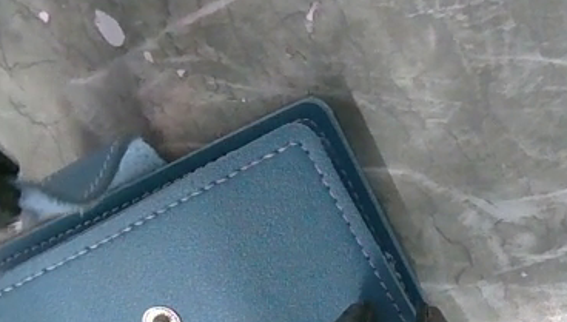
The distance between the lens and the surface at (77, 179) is 0.157 m.
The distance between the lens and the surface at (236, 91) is 0.158 m.
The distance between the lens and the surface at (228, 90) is 0.159 m.
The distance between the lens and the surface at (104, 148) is 0.173 m.
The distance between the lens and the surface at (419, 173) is 0.150 m.
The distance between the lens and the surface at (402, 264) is 0.150 m.
